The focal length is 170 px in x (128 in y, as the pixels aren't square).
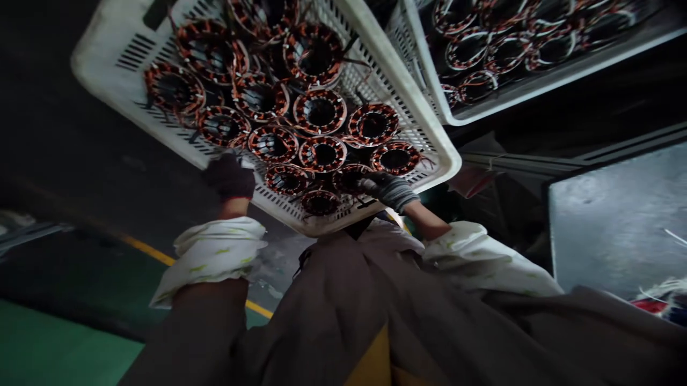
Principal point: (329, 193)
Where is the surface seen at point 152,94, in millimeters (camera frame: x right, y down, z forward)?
(-356, -264, 343)

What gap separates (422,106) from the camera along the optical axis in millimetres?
290

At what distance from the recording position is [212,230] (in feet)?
0.818

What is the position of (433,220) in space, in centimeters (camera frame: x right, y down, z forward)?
(17.9, 6.2, 29.2)

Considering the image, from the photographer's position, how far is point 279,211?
433 millimetres

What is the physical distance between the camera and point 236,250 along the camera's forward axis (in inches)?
9.51

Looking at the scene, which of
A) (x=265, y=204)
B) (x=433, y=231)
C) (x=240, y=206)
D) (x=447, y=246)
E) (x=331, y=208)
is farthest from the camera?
(x=331, y=208)

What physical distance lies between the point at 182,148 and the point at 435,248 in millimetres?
534

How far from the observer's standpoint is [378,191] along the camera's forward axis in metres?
0.343

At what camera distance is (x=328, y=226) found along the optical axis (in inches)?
17.66

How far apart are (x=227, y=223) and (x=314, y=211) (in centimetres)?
26.8

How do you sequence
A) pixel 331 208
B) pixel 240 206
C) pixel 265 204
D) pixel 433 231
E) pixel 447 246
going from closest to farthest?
1. pixel 447 246
2. pixel 433 231
3. pixel 240 206
4. pixel 265 204
5. pixel 331 208

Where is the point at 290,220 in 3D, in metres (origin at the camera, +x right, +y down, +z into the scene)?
(-0.098, 0.092, 0.438)

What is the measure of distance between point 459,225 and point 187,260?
418 mm

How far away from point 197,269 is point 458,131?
3.626 ft

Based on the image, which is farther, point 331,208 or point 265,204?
point 331,208

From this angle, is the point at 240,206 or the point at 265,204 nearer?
the point at 240,206

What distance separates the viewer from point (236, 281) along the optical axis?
0.233m

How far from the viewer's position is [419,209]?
0.994 feet

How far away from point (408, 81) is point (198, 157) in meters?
0.434

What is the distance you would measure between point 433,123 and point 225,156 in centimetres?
40.8

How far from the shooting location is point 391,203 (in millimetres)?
325
